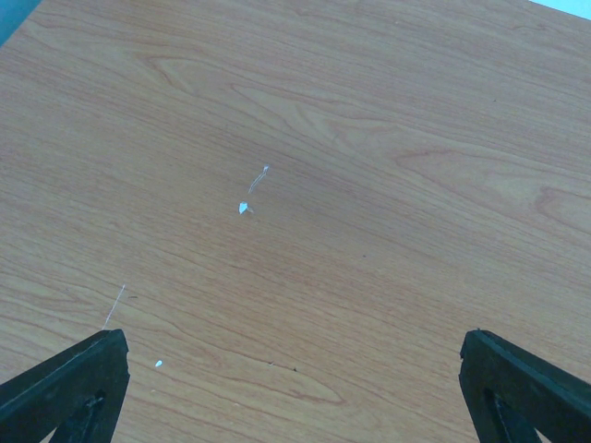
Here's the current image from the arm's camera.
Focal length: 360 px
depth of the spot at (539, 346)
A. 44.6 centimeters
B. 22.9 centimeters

B. 22.9 centimeters

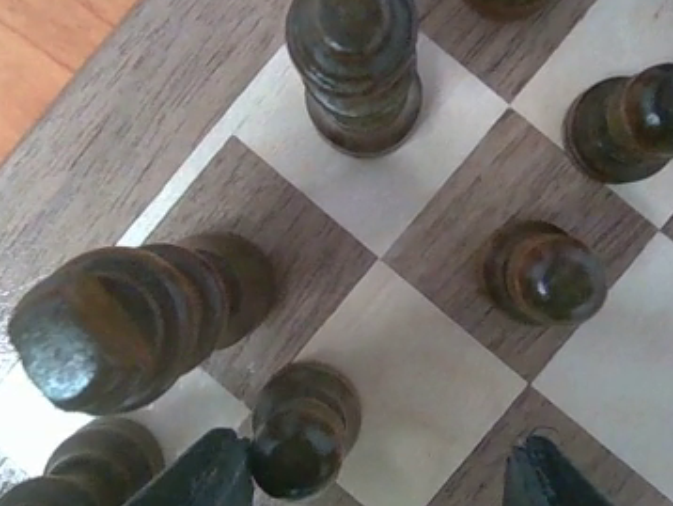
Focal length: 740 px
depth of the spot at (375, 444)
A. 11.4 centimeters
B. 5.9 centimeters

A. 11.4 centimeters

